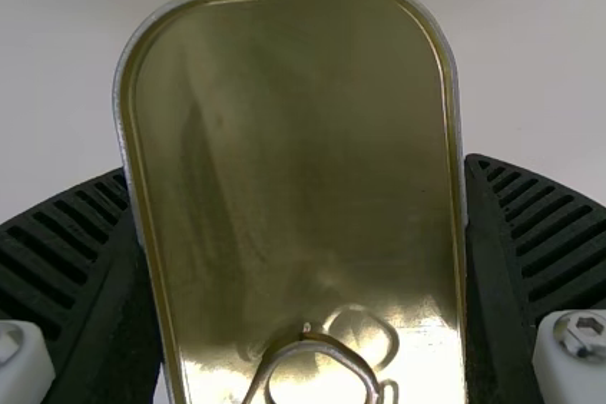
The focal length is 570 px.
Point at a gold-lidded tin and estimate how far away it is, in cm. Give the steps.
Location: (290, 115)
Opposite edges: (142, 242), (463, 222)
Size in pixels = sqrt((463 - 142)^2 + (242 - 222)^2) = 322 px
Actual size ≈ 5.3 cm
Distance = focal length * actual size / size in pixels = 570 * 5.3 / 322 = 9.4 cm
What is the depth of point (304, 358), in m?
0.094
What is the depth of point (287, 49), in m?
0.090
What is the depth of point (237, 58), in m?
0.090
